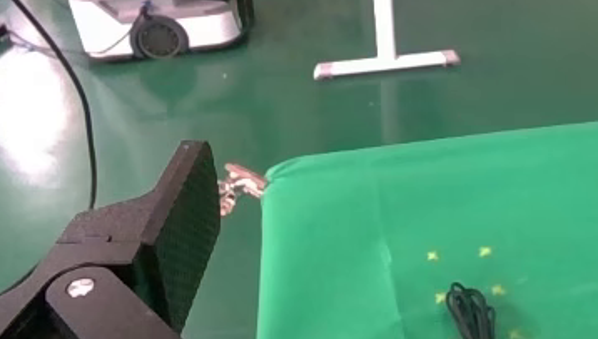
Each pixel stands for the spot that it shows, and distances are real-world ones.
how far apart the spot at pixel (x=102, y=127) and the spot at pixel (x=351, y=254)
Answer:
53.4 cm
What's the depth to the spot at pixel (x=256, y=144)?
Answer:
109.8 cm
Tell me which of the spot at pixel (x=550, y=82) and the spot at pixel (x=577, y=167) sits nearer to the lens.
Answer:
the spot at pixel (x=577, y=167)
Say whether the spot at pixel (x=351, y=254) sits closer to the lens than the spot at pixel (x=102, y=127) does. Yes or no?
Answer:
yes
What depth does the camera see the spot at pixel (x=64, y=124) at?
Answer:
122.4 cm
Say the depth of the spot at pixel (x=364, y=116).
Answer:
112.3 cm
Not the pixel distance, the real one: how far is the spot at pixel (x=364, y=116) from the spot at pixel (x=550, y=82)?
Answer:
30.8 cm
